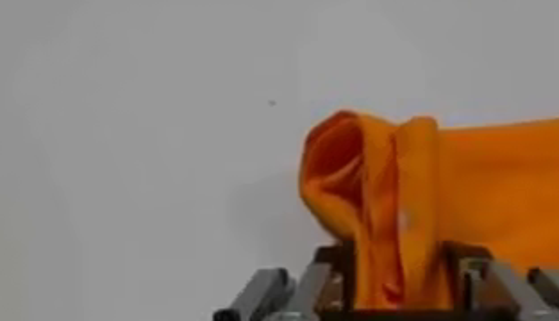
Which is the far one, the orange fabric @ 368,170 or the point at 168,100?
I'd go with the point at 168,100.
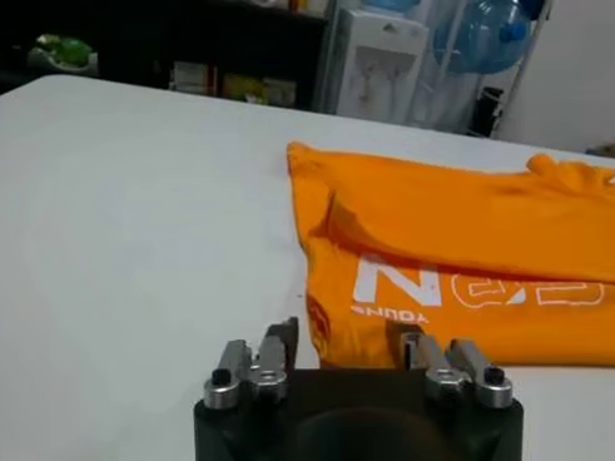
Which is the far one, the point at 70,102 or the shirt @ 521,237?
I'd go with the point at 70,102.
